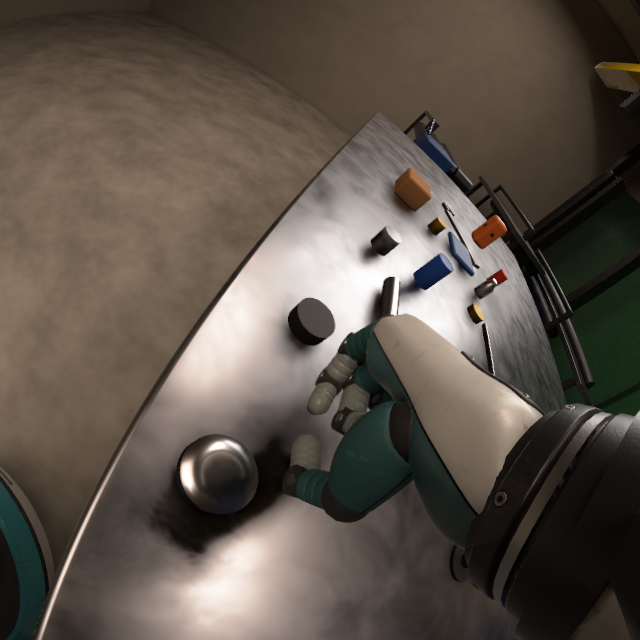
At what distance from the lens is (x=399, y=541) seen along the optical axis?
0.612ft

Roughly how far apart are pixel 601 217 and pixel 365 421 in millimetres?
5098

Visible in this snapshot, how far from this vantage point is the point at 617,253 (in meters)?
2.527

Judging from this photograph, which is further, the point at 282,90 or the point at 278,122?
the point at 282,90

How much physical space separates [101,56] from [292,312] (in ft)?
10.467

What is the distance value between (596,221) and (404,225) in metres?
4.705

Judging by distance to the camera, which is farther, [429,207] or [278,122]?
[278,122]

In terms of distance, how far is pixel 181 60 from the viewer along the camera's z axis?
7.199 ft

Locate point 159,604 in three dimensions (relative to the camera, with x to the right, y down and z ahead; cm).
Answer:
(-7.6, 13.5, 8.9)

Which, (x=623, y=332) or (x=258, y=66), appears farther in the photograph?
(x=258, y=66)

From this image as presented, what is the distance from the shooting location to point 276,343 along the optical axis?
0.214m

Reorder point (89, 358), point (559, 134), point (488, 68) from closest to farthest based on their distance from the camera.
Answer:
point (89, 358) < point (488, 68) < point (559, 134)

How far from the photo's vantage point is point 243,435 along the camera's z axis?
166 mm

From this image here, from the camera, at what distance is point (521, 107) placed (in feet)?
8.956

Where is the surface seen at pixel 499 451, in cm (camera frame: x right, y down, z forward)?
(4.3, 3.1, 6.1)

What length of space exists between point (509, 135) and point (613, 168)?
154.1cm

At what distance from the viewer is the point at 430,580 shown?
0.180 m

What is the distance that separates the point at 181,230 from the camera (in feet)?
4.187

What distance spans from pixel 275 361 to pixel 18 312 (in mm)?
1073

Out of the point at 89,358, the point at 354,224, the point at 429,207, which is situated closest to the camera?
the point at 354,224

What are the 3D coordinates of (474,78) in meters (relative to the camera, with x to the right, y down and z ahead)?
(1.910, -2.985, 2.698)

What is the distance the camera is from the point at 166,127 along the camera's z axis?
1554 millimetres

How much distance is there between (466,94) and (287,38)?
2406mm
